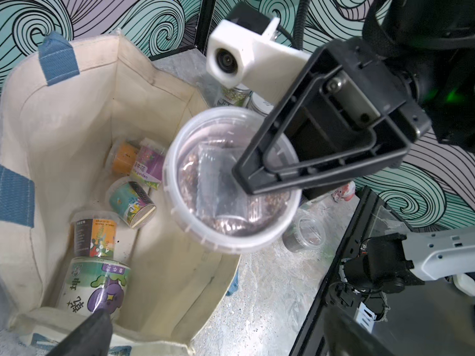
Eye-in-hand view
The estimated depth of the canvas bag from the camera is 26.9 cm.
The estimated depth of the blue-grey strap at (55, 50) from the camera is 21.5 cm.
Edge to edge, the blue-grey strap at (55, 50) spans 3.5 cm.
The distance of the canvas bag at (87, 90) from the blue-grey strap at (55, 50) is about 5.5 cm.
